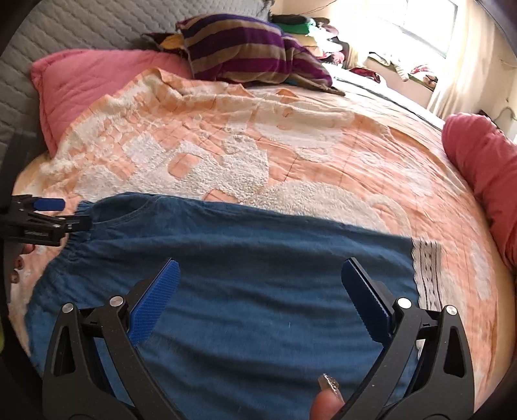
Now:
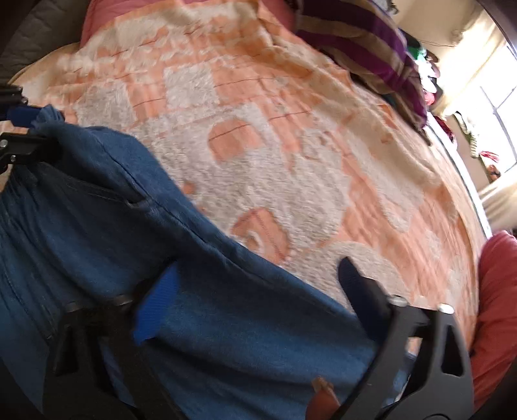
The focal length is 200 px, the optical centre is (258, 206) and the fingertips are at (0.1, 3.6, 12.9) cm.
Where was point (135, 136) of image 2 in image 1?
[127, 188]
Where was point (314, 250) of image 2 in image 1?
[255, 197]
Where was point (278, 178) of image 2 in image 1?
[215, 171]
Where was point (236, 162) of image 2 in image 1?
[188, 174]
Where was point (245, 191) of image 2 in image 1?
[199, 185]
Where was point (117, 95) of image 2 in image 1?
[103, 173]
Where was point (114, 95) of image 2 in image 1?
[101, 173]
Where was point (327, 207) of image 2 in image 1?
[254, 172]
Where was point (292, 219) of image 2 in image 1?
[233, 187]
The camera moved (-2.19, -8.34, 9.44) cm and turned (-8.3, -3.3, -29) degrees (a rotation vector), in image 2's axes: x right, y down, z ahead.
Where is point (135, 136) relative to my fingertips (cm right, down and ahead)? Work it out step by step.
Same point in image 1: (127, 188)
Lens distortion: too large to triangulate
Depth by eye ≈ 15.0 cm
Right of the camera ≈ -11.2 cm
Down from the camera ≈ -6.4 cm
Offset = (right, down, depth) − fingertips = (-11.2, -6.4, 15.0) − (0.1, 3.6, 12.9) = (-11.3, -10.0, 2.1) cm
Would the fingertips close on that exact spot? no
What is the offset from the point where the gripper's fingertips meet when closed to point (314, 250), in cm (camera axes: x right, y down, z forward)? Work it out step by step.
Same point in image 1: (255, 197)
Lens distortion: small
With the camera's turn undone = (255, 197) rotated by (8.3, 3.3, 29) degrees = (278, 171)
Shift in y = 171 − 250 = -79 px
Pixels from centre = 171 − 206 = -35 px
Depth = (focal length × move down − pixels from centre × move ahead) / shift = (200 × (-8.34) − (-35) × 9.44) / (-79) = (-1668 − (-330.4)) / (-79) = -1337.6 / (-79) = 16.9 cm
Right of the camera ≈ 5.1 cm
Down from the camera ≈ 4.0 cm
Offset = (right, down, depth) − fingertips = (5.1, 4.0, 16.9) − (0.1, 3.6, 12.9) = (5.0, 0.4, 4.0) cm
Would the fingertips close on that exact spot? no
